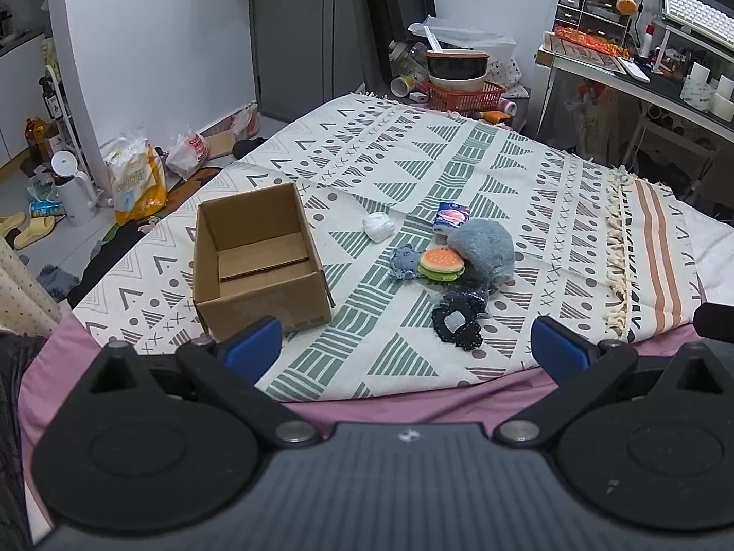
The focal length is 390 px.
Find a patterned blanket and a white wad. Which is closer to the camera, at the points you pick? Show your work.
Patterned blanket: pixel (464, 162), depth ~ 75.4 cm
White wad: pixel (379, 227), depth ~ 57.0 cm
Compare the depths: 57.0 < 75.4
Closer to the camera: white wad
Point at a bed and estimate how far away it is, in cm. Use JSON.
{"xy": [167, 313], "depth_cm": 45.3}
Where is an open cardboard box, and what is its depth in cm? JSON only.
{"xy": [258, 265], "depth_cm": 52.8}
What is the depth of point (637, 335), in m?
0.442
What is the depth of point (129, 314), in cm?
44.0
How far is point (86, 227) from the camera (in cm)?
111.6
